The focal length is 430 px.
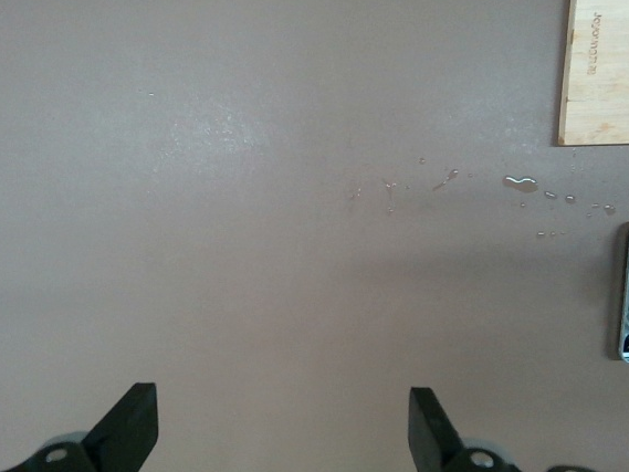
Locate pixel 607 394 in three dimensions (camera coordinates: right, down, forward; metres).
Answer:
(0.437, 0.236, 0.631)

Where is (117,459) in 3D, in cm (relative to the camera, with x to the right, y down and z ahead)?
(-5.6, 6.4, 11.8)

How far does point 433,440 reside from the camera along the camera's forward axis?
0.384ft

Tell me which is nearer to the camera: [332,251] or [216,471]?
[332,251]

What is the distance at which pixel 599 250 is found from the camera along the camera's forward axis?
59.2 centimetres

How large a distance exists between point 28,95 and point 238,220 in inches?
12.18

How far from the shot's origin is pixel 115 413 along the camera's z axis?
0.406 ft

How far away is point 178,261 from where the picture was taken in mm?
588

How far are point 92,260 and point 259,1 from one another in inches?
15.91

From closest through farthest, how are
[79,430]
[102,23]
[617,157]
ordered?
1. [102,23]
2. [617,157]
3. [79,430]

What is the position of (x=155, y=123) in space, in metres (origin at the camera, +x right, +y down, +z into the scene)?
(-0.206, -0.146, 0.554)

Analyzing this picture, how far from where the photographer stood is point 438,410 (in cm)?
13.0

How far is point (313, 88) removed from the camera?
0.550 meters

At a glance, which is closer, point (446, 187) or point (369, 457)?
point (446, 187)

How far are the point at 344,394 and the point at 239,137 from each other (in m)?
0.394

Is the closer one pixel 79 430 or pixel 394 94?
pixel 394 94

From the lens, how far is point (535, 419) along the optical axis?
0.636m

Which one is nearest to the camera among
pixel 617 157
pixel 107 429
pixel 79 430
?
pixel 107 429

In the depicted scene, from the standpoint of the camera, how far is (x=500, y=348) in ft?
2.021

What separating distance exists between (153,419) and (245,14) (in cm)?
51.3

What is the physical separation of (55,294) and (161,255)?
0.539 feet

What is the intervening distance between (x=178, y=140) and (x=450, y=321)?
1.467ft

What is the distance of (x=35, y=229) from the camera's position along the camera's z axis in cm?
57.7
